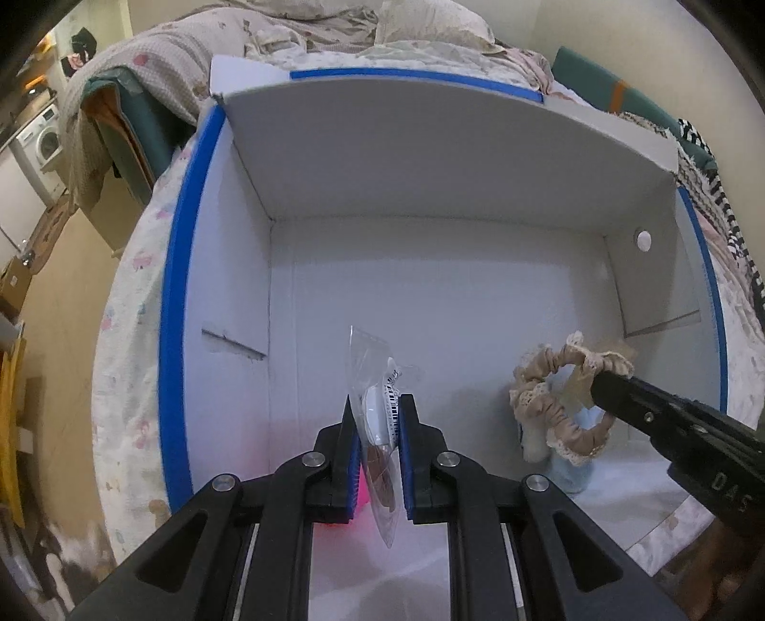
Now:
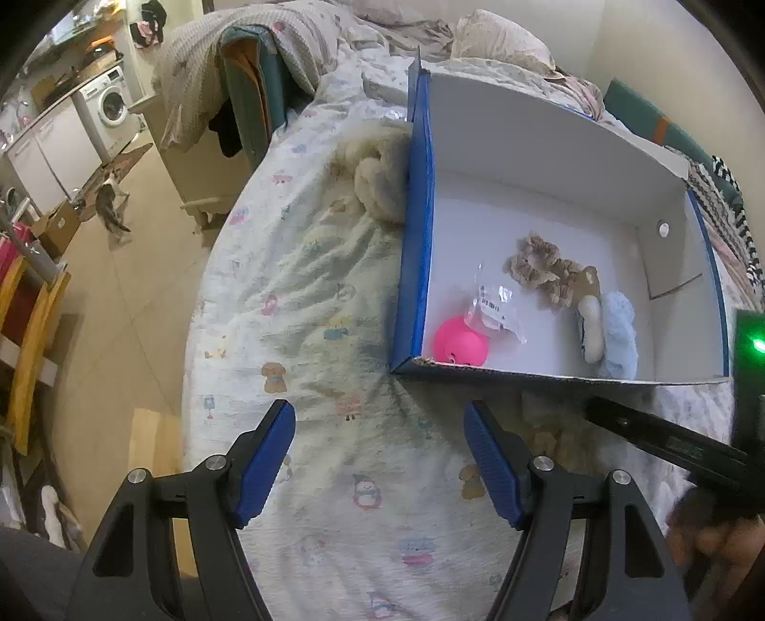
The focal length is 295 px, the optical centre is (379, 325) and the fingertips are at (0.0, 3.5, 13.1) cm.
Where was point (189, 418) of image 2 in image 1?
[112, 548]
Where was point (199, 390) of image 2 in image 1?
[109, 524]
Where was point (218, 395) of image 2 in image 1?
[123, 531]
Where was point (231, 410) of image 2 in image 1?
[134, 545]
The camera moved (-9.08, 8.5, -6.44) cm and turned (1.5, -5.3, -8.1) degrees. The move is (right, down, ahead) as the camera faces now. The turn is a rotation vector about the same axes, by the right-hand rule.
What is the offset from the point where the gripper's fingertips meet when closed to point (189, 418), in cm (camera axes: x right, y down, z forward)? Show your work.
Match in image 1: (112, 548)
Lens distortion: too large to triangulate
Estimated depth ≈ 19.0 cm
Right of the camera ≈ -15.0 cm
Down from the camera ≈ 7.4 cm
Offset = (right, down, depth) - fingertips = (-15.0, 7.4, 19.0) - (0.0, 3.5, 13.1) = (-15.0, 3.9, 5.9) cm
Between the fingers? no
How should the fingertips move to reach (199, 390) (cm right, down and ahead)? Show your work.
Match in image 1: (109, 524)
Lens distortion: too large to triangulate
Estimated depth ≈ 20.2 cm
Right of the camera ≈ -14.5 cm
Down from the camera ≈ 5.3 cm
Offset = (right, down, depth) - fingertips = (-14.5, 5.3, 20.2) - (0.0, 3.5, 13.1) = (-14.5, 1.8, 7.1) cm
Between the fingers? no
